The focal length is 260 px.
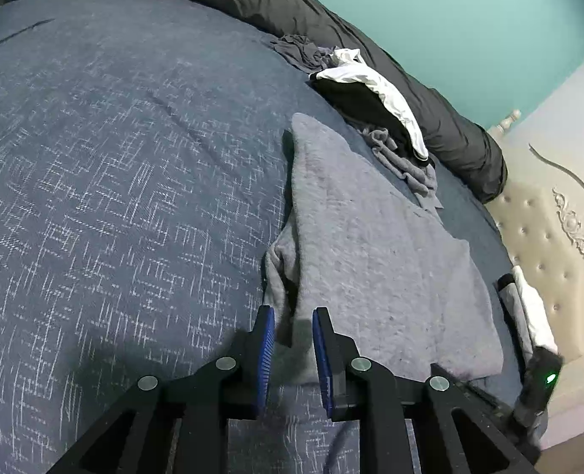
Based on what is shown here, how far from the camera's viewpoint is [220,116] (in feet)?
0.826

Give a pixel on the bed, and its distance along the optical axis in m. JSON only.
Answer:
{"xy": [101, 167], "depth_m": 0.141}

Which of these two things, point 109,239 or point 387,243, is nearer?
point 109,239

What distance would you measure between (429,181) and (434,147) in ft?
1.573

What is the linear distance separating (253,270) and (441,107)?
44.27 inches

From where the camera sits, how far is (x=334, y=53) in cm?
57.1

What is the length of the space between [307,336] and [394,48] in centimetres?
118.5

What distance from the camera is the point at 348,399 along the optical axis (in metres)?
0.065

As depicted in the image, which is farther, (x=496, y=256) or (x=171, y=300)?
(x=496, y=256)

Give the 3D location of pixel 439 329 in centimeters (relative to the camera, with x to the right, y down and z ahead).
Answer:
(18.0, 11.1, 26.9)

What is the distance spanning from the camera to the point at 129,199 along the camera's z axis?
0.481 ft

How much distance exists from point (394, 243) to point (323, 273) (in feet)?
0.471

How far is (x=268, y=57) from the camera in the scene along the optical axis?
1.530 ft

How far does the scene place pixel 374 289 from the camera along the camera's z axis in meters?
0.209

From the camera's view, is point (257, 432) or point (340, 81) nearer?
point (257, 432)

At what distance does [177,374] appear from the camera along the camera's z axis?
0.383 feet

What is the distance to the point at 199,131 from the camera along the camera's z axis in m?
0.218

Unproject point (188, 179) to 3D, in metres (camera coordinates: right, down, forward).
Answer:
(-0.078, -0.044, 0.184)
